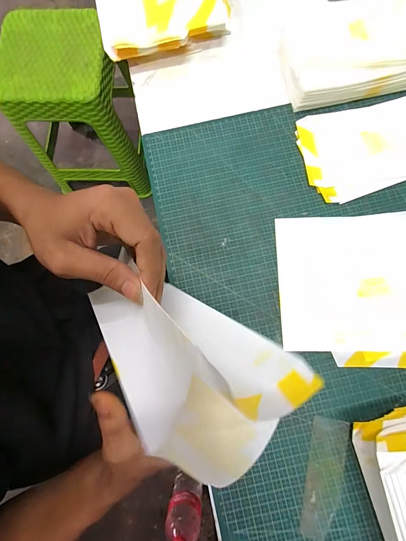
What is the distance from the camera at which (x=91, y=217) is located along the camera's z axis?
183 millimetres

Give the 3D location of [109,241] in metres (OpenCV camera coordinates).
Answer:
(-0.081, -0.026, 0.239)

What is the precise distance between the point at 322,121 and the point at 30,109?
0.720 meters

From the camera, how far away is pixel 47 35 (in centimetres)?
71.6

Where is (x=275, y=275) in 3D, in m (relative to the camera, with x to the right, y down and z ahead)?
(0.096, 0.005, 0.370)

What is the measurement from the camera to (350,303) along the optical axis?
14.27 inches

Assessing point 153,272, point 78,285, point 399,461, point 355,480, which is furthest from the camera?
point 78,285

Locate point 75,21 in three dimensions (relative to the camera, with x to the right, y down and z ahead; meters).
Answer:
(-0.338, -0.660, 0.709)

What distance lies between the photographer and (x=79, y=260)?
0.192 metres

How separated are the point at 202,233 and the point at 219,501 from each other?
1.053 feet

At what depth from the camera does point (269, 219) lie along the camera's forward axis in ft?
1.254

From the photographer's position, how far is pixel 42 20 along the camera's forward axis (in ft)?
2.360

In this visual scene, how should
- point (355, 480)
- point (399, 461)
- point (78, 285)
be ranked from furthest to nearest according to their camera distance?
point (78, 285) → point (355, 480) → point (399, 461)

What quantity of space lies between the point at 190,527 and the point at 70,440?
48.3 centimetres

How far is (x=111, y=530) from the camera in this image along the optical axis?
89.0cm

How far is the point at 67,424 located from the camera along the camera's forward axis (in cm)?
40.4

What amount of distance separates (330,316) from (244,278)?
0.391ft

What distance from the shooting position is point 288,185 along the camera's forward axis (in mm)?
390

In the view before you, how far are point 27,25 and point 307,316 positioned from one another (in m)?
1.016

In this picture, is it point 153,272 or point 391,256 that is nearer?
point 153,272

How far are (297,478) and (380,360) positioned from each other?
17.0cm

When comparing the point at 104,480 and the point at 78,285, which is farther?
the point at 78,285

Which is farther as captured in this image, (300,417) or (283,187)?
(283,187)
